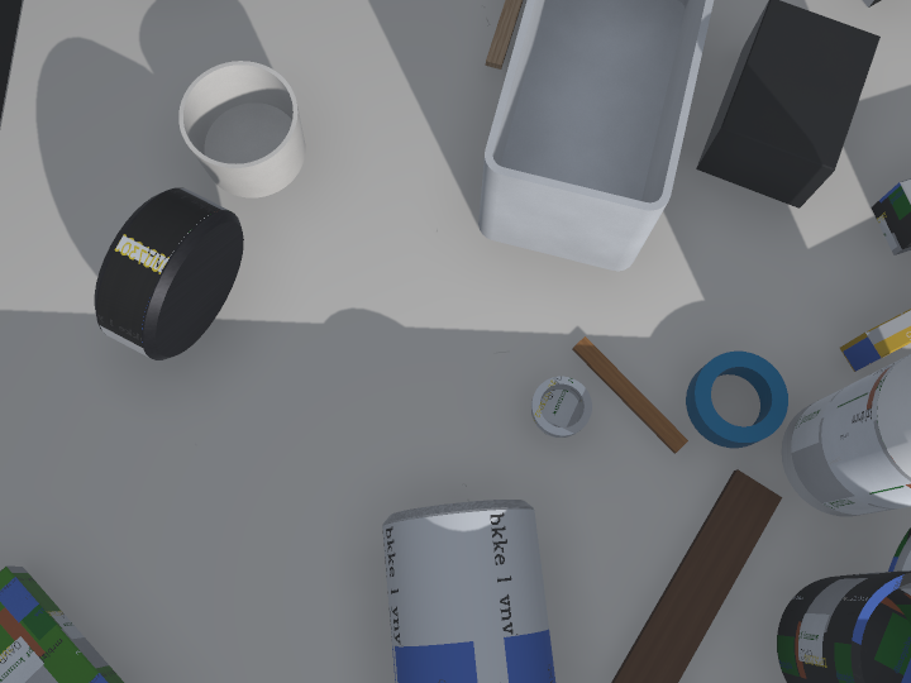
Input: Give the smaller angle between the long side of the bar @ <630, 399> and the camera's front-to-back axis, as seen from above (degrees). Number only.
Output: 45
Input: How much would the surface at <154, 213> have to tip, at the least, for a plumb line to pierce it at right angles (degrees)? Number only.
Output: 23
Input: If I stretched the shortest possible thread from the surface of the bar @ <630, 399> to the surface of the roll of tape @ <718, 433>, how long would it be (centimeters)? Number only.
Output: 0.9
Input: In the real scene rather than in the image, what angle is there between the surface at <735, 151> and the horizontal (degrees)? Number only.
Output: 90
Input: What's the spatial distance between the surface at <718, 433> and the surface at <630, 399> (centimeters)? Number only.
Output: 4.9
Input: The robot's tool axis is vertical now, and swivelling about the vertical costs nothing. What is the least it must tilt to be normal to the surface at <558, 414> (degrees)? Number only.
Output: 0
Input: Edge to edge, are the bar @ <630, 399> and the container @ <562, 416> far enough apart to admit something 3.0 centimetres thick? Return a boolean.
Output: false
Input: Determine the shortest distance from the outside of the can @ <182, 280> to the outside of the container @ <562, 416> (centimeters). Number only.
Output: 17.4
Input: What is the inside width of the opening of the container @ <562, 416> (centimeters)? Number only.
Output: 2.3
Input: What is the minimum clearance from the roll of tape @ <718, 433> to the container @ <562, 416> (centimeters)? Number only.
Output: 5.3
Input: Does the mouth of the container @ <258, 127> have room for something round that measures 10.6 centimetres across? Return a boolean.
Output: false
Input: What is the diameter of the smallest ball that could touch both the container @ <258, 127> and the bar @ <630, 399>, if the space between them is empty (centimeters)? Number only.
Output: 18.6
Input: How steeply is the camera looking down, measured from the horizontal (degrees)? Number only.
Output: 75
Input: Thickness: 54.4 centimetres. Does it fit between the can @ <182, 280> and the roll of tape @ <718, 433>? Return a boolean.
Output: false
